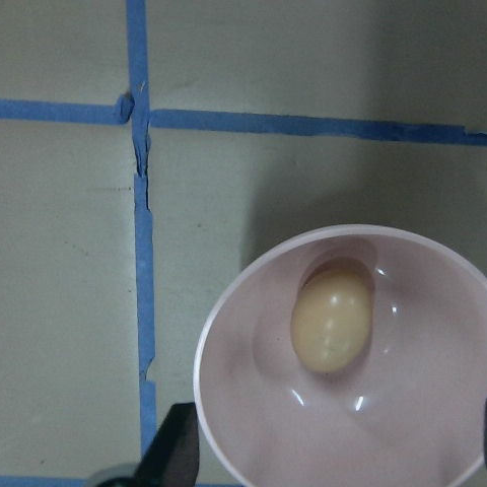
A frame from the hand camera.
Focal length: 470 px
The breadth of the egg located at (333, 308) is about 43 mm.
